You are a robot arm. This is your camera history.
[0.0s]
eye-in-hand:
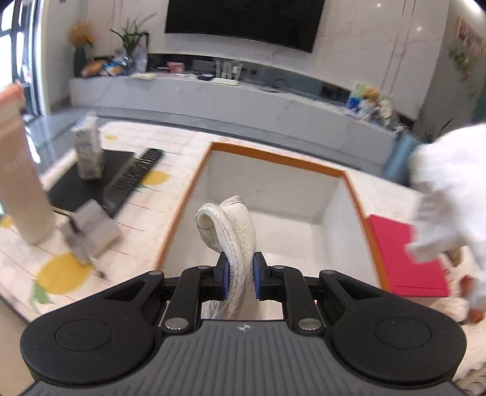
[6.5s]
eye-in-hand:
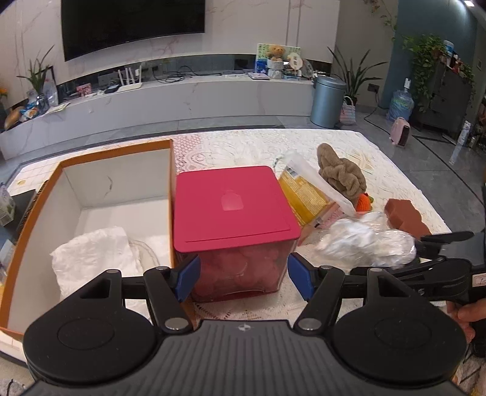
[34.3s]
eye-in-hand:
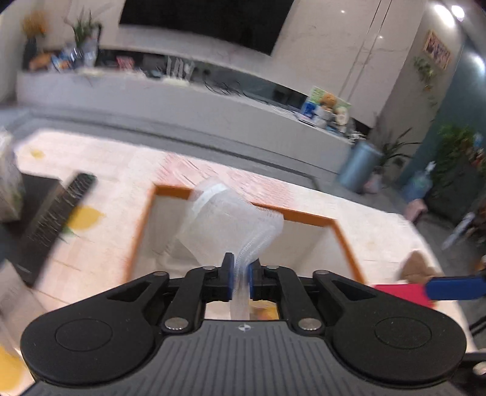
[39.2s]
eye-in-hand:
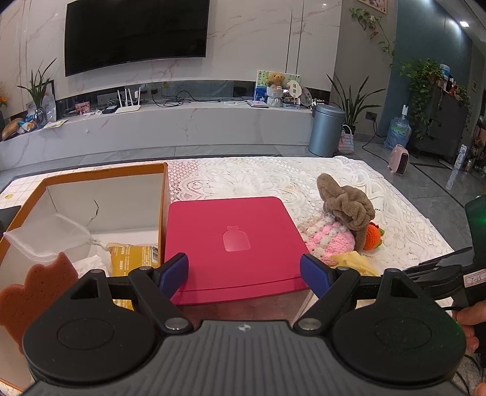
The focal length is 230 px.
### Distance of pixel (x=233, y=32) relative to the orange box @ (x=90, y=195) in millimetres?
A string stretched from the orange box @ (x=90, y=195) to pixel (x=233, y=32) would measure 1757 millimetres.

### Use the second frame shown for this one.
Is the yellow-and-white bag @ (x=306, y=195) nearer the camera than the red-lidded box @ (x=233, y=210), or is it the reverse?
The yellow-and-white bag @ (x=306, y=195) and the red-lidded box @ (x=233, y=210) differ in depth, and the closer of them is the red-lidded box.

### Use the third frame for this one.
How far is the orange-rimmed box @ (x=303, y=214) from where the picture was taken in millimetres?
The orange-rimmed box @ (x=303, y=214) is at a depth of 254 millimetres.

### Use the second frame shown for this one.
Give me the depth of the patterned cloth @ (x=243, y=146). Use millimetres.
From the lens, the patterned cloth @ (x=243, y=146) is about 560 millimetres away.

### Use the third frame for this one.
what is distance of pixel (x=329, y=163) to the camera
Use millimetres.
Relative to the camera, pixel (x=329, y=163) sits at a depth of 1789 millimetres.

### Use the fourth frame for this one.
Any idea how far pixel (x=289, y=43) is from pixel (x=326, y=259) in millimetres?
The distance separating pixel (x=289, y=43) and pixel (x=326, y=259) is roughly 1901 millimetres.

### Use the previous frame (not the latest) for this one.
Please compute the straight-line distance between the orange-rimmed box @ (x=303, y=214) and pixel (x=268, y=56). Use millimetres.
The real-world distance between the orange-rimmed box @ (x=303, y=214) and pixel (x=268, y=56) is approximately 1653 millimetres.

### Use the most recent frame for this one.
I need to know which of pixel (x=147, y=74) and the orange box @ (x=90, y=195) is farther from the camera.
Checking pixel (x=147, y=74) against the orange box @ (x=90, y=195), the farther from the camera turns out to be pixel (x=147, y=74).

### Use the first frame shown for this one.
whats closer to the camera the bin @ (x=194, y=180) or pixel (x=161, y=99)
Out of the bin @ (x=194, y=180) and pixel (x=161, y=99), closest to the camera is the bin @ (x=194, y=180).

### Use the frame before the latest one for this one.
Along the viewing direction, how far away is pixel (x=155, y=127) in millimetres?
The picture puts pixel (x=155, y=127) at a depth of 1447 millimetres.

